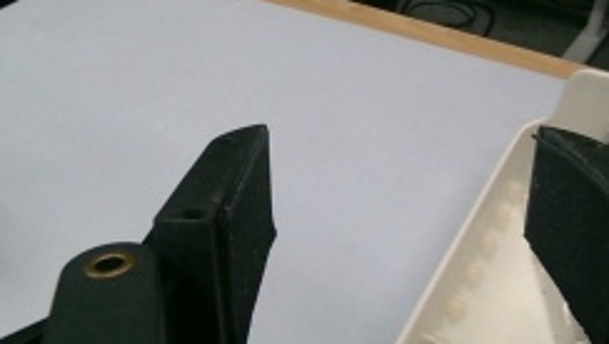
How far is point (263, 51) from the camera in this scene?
524 mm

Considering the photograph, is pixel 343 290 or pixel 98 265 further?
pixel 343 290

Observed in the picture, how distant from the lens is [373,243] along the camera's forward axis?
13.88 inches

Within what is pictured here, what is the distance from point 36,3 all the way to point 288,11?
0.949ft

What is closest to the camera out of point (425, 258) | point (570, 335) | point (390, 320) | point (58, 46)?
point (570, 335)

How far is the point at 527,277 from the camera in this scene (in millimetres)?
318

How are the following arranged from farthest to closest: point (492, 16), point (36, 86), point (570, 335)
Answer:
point (492, 16) → point (36, 86) → point (570, 335)

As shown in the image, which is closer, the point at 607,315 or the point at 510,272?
the point at 607,315

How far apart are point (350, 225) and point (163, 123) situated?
193 mm

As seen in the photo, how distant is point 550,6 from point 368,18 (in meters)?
1.419

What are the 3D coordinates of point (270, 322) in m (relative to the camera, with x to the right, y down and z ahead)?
(-0.018, 0.087, 0.321)

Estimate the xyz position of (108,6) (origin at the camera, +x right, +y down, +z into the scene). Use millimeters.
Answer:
(-216, -185, 614)

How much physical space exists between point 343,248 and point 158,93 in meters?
0.241

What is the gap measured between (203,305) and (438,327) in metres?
0.238

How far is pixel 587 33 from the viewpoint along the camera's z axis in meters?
1.532

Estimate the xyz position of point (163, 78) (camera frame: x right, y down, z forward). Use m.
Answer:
(-0.127, -0.086, 0.507)

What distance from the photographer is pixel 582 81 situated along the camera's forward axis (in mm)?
312

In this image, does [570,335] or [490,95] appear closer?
[570,335]

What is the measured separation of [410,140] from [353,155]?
4.7 centimetres

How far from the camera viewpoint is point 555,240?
0.091m

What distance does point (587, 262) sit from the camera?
0.081 m

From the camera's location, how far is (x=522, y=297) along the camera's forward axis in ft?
1.016

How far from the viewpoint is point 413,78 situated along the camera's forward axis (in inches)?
18.50
